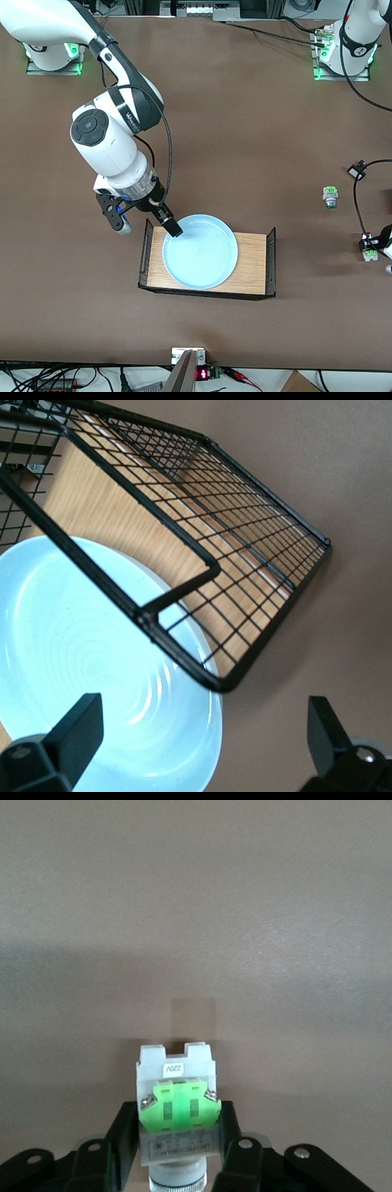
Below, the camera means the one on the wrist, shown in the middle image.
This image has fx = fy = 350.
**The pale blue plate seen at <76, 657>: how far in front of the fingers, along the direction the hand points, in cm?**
Looks like 7 centimeters.

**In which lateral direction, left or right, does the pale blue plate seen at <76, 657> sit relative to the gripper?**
That's left.

